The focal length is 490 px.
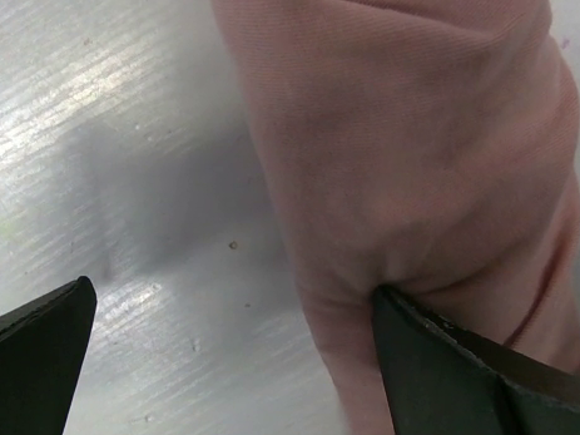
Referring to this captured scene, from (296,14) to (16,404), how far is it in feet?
0.34

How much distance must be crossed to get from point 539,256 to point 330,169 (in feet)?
0.20

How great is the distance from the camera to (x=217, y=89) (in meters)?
0.15

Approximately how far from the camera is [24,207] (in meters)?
0.15

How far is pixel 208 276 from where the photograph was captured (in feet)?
0.54

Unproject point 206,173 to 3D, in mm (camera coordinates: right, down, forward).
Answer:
(-27, -14, 155)

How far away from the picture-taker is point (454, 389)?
0.301ft

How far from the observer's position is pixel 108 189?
0.495ft

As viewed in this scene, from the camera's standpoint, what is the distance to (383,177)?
0.406 ft

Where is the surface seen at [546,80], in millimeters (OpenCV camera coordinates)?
(64, -34, 128)

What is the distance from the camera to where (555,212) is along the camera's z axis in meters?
0.14

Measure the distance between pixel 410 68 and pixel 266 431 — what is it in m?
0.14

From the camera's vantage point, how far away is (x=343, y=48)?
112mm

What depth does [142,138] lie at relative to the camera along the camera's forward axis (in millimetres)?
148

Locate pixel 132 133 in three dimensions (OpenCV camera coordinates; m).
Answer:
(-0.048, -0.026, 0.147)

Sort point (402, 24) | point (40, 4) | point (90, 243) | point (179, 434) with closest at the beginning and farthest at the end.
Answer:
point (402, 24) < point (40, 4) < point (90, 243) < point (179, 434)

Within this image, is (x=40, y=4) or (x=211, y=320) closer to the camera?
(x=40, y=4)

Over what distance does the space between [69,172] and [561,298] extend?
0.15 metres

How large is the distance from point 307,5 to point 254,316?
10.4 cm

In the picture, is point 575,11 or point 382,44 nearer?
point 382,44

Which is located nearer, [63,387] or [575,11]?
[63,387]

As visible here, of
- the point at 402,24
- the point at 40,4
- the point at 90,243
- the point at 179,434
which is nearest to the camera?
the point at 402,24

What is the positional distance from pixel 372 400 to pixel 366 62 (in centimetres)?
10.5
